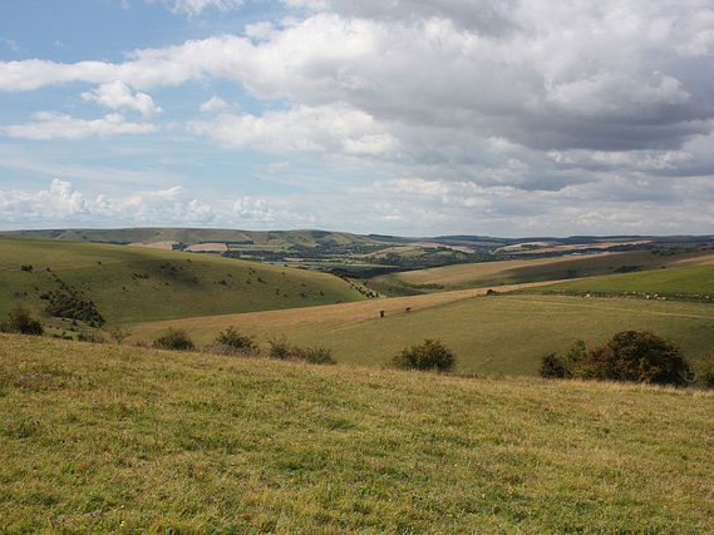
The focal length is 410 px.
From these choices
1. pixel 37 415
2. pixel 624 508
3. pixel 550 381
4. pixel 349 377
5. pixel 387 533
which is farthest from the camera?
pixel 550 381

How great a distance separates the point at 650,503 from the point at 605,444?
143 inches

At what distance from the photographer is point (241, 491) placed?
7313 mm

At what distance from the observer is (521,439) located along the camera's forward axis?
11320 millimetres

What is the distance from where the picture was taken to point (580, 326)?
62.0m

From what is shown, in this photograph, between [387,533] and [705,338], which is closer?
[387,533]

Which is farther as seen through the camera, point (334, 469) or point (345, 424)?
point (345, 424)

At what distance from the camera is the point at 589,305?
73.1m

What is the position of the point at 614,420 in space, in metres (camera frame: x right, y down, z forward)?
(8.96, 5.35, 14.02)

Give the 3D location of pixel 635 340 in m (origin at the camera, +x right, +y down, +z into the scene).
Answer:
(24.53, 6.45, 35.44)

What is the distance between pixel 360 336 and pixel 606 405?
58.1m

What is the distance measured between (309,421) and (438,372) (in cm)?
1582

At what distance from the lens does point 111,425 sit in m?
9.74

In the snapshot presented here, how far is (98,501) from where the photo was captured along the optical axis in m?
6.64

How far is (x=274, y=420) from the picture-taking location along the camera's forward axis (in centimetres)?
1142

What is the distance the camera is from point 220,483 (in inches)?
297

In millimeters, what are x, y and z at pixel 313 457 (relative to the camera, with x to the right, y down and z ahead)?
(-971, 4263, 9099)

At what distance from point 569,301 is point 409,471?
262 ft

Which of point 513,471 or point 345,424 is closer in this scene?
point 513,471

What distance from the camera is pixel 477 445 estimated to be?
10.7 metres

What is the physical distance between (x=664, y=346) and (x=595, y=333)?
79.0ft

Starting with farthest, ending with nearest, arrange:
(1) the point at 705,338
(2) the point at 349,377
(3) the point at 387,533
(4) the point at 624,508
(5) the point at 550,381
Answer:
(1) the point at 705,338, (5) the point at 550,381, (2) the point at 349,377, (4) the point at 624,508, (3) the point at 387,533

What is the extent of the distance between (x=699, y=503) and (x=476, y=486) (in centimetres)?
456
